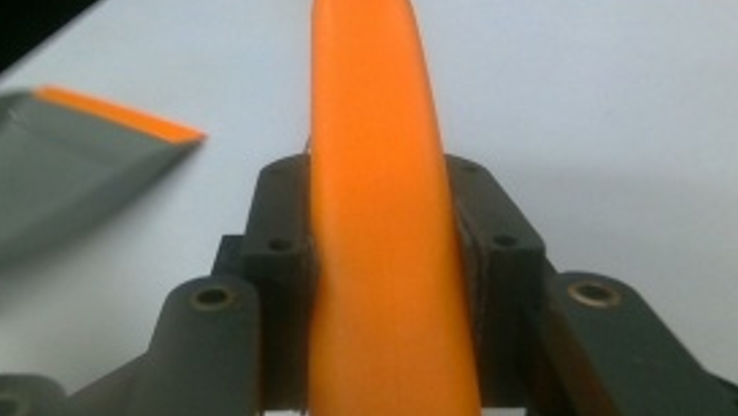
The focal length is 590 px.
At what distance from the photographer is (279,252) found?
0.07 metres

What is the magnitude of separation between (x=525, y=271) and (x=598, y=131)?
0.18 metres

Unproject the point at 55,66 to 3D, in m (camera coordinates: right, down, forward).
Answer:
(-0.240, -0.108, 0.424)

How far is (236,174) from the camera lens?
0.28 metres

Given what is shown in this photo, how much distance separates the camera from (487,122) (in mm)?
258

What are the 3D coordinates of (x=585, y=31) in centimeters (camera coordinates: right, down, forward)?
(10.1, -8.4, 28.0)

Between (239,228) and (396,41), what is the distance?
17.8 centimetres

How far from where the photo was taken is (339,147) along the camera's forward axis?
8.7 cm

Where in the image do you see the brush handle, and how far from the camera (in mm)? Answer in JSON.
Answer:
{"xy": [377, 158], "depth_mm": 87}

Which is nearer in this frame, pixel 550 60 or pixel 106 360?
pixel 106 360

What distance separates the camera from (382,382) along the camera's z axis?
0.07m

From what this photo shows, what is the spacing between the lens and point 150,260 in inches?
10.14

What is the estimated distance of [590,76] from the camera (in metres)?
0.26

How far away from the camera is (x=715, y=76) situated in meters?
0.24

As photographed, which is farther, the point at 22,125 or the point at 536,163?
the point at 22,125

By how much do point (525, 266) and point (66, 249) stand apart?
262 mm

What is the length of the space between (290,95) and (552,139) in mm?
139

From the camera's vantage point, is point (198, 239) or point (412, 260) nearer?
point (412, 260)
